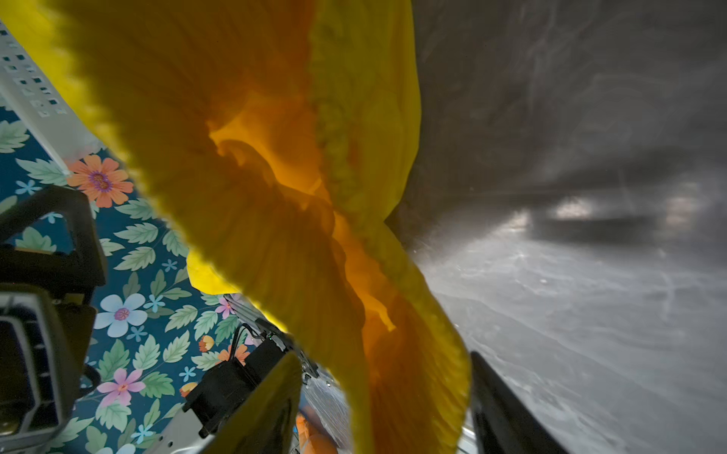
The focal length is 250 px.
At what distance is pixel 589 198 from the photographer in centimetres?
9.1

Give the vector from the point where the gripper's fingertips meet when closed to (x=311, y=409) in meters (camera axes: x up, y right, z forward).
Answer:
(-0.411, -0.180, 0.560)

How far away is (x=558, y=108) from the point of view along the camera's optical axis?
8.5cm

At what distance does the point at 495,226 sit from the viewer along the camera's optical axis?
0.389 ft

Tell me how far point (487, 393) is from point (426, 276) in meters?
0.097

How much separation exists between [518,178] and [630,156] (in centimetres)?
3.3

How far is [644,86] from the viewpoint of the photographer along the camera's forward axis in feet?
0.232

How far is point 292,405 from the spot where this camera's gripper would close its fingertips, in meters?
0.033

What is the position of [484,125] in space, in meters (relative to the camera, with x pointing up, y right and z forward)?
(0.035, 0.041, 0.101)

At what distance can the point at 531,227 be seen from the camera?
10.9cm

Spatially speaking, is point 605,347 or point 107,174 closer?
point 605,347

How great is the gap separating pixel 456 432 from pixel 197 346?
2.644 feet

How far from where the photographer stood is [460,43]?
0.093 metres

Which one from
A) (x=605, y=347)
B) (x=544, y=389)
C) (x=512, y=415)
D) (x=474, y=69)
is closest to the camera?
(x=512, y=415)

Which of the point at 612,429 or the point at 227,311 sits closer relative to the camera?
the point at 612,429

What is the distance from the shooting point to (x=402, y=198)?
0.473 feet

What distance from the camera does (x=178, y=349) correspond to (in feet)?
2.069

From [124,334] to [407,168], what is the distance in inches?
30.81

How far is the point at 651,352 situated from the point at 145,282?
82.9 cm

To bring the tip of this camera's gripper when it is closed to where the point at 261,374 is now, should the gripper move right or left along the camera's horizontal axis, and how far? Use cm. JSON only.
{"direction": "left", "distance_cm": 20.2}

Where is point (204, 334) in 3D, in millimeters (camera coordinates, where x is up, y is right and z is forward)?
(-287, -468, 671)

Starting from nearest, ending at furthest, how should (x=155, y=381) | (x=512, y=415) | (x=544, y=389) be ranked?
(x=512, y=415) < (x=544, y=389) < (x=155, y=381)

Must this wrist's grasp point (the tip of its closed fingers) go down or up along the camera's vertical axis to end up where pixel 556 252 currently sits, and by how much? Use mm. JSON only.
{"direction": "up", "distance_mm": 37}

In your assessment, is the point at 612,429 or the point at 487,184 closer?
the point at 487,184

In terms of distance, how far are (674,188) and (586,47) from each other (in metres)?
0.048

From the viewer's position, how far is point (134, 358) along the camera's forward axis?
57.6cm

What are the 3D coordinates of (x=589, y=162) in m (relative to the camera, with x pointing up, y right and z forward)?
(0.018, 0.071, 0.086)
